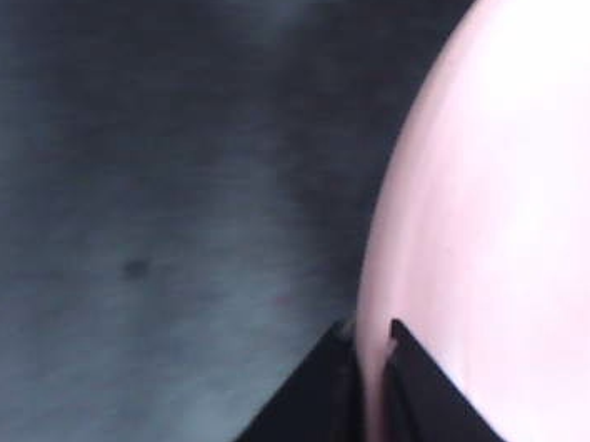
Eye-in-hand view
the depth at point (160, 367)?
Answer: Approximately 21.7 cm.
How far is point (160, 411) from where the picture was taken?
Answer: 21.7 cm from the camera.
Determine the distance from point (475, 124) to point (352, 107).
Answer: The distance is about 10.3 cm.
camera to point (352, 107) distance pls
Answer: Close to 24.4 cm.
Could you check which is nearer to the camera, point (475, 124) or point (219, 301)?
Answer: Point (475, 124) is in front.
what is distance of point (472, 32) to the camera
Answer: Depth: 13.7 cm.
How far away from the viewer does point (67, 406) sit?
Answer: It's roughly 20.8 cm from the lens.
